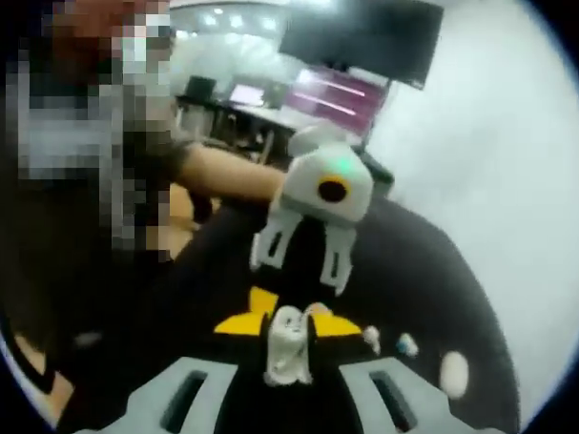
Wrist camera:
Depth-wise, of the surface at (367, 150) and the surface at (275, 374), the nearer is the surface at (275, 374).
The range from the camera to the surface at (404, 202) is 102 centimetres.
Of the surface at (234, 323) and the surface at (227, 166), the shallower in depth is the surface at (234, 323).
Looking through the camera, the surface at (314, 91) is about 69 centimetres away.
